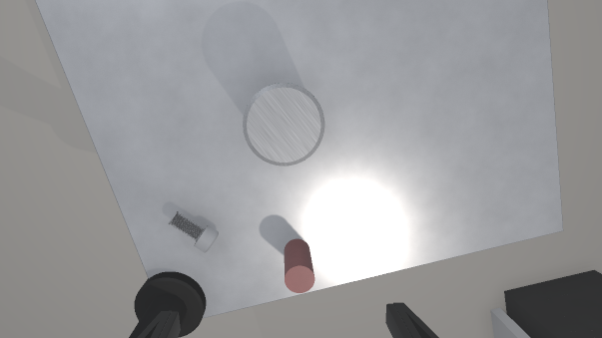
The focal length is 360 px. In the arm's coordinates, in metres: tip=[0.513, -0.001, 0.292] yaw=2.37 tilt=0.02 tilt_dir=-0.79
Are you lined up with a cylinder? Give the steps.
Cylinder: pixel (299, 266)
Going straight down, the gripper lands at: (282, 150)
Offset right in the image ≈ 0.014 m
Offset up in the image ≈ -0.116 m
Image right, in the arm's axes = (cos(yaw), sin(yaw)) = (cos(2.37), sin(2.37)) = (-0.717, 0.697)
Image up, in the arm's axes = (-sin(yaw), cos(yaw)) = (-0.697, -0.717)
Move = offset right × image right + offset up × image up = 0.014 × (-0.717, 0.697) + (-0.116) × (-0.697, -0.717) = (0.071, 0.093) m
Goal = tip + move = (0.513, -0.001) + (0.071, 0.093) = (0.584, 0.092) m
Distance to move = √(0.071² + 0.093²) = 0.117 m
Lined up (within 0.02 m)? 0.117 ≥ 0.02, so no
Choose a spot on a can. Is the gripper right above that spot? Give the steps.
Can: pixel (284, 124)
Going straight down, the gripper lands at: (282, 150)
Offset right in the image ≈ 0.002 m
Offset up in the image ≈ 0.040 m
Image right, in the arm's axes = (cos(yaw), sin(yaw)) = (cos(2.37), sin(2.37)) = (-0.717, 0.697)
Image up, in the arm's axes = (-sin(yaw), cos(yaw)) = (-0.697, -0.717)
Move = offset right × image right + offset up × image up = 0.002 × (-0.717, 0.697) + 0.040 × (-0.697, -0.717) = (-0.029, -0.027) m
Goal = tip + move = (0.513, -0.001) + (-0.029, -0.027) = (0.484, -0.028) m
Distance to move = √((-0.029)² + (-0.027)²) = 0.040 m
Lined up (within 0.02 m)? 0.040 ≥ 0.02, so no
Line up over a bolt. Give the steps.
Bolt: pixel (196, 232)
Going straight down, the gripper lands at: (282, 150)
Offset right in the image ≈ -0.107 m
Offset up in the image ≈ -0.095 m
Image right, in the arm's axes = (cos(yaw), sin(yaw)) = (cos(2.37), sin(2.37)) = (-0.717, 0.697)
Image up, in the arm's axes = (-sin(yaw), cos(yaw)) = (-0.697, -0.717)
Move = offset right × image right + offset up × image up = -0.107 × (-0.717, 0.697) + (-0.095) × (-0.697, -0.717) = (0.143, -0.006) m
Goal = tip + move = (0.513, -0.001) + (0.143, -0.006) = (0.656, -0.007) m
Distance to move = √(0.143² + (-0.006)²) = 0.143 m
Lined up to begin with (within 0.02 m)? 0.143 ≥ 0.02, so no
